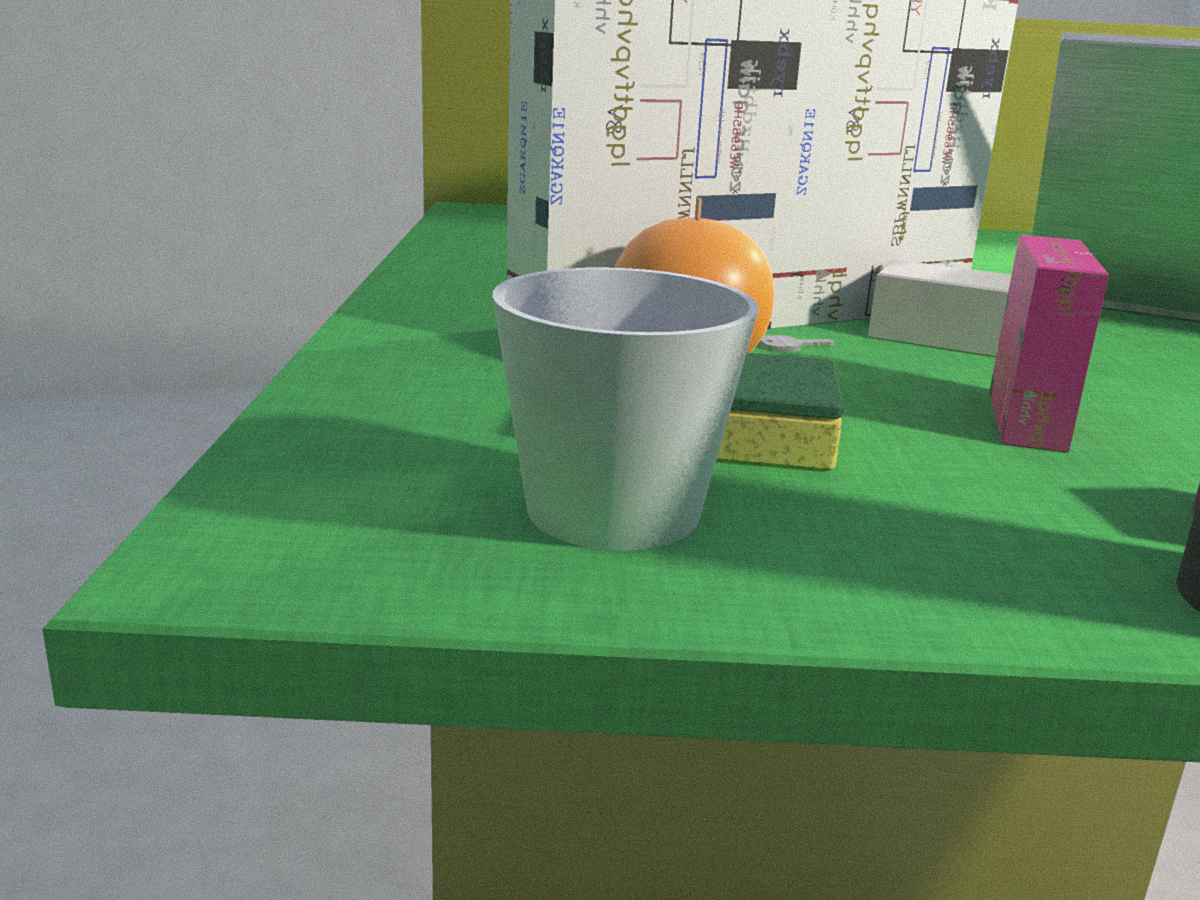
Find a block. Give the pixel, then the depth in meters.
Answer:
(939, 307), 0.606 meters

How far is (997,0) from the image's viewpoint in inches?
24.65

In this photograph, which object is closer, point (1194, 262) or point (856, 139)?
point (856, 139)

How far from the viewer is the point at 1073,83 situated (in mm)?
605

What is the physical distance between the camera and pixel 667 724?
12.61 inches

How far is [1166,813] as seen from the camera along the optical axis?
1219mm

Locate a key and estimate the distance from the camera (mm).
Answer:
[790,343], 598 mm

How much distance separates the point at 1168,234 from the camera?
2.155ft

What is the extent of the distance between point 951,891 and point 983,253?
77.7cm

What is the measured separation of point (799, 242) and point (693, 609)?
0.34 metres

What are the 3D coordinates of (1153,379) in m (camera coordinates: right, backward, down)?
(0.292, -0.579, -0.037)

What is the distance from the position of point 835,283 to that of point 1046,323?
201 mm

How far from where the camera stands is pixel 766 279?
522 millimetres

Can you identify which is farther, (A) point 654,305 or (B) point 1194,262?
(B) point 1194,262

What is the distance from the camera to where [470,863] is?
1.26 meters

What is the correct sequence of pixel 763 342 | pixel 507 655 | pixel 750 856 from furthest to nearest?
pixel 750 856 → pixel 763 342 → pixel 507 655

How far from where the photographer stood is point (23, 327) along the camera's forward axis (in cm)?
273.3

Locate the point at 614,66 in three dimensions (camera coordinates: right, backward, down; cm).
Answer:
(0.7, -53.2, -18.6)

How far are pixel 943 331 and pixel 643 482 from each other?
319 mm
